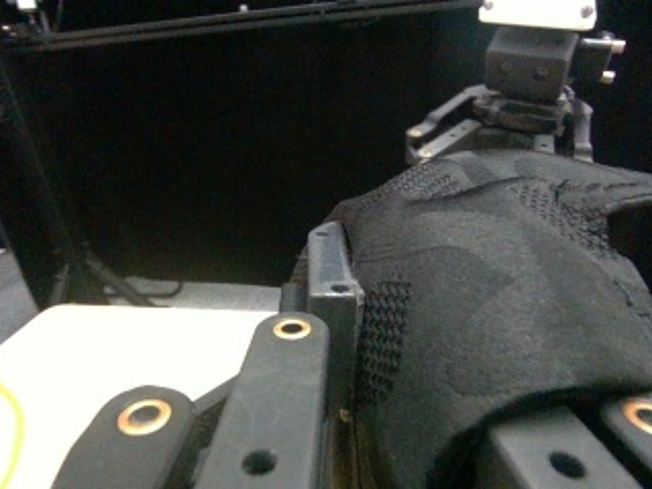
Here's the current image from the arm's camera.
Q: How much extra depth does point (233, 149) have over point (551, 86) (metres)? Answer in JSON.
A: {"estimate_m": 1.06}
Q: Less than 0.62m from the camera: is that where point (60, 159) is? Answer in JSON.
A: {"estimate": false}
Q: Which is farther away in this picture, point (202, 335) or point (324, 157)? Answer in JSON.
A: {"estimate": "point (324, 157)"}
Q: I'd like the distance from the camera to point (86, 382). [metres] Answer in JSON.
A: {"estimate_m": 0.50}
